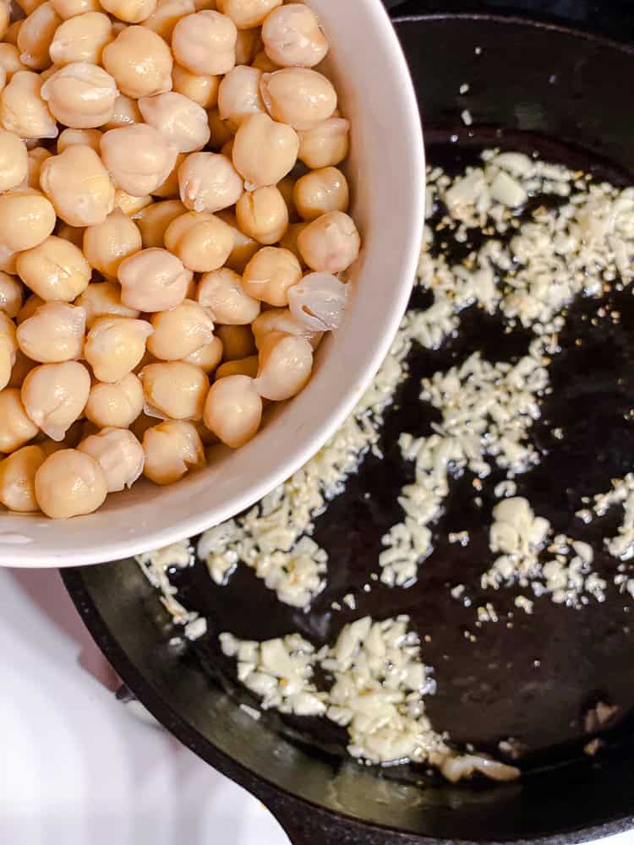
> Let me check the distance from the point at (178,607) to the glossy chickpea at (56,396).
About 8.0 cm.
> Let me check the distance from the chickpea at (78,186) to the point at (276,233).
About 3.3 cm.
> Let me check the distance from the point at (2,693) to the point at (62,59).
About 13.5 cm.
> How far does the camera sit from the chickpea at (78,186)?
About 21.1 cm.
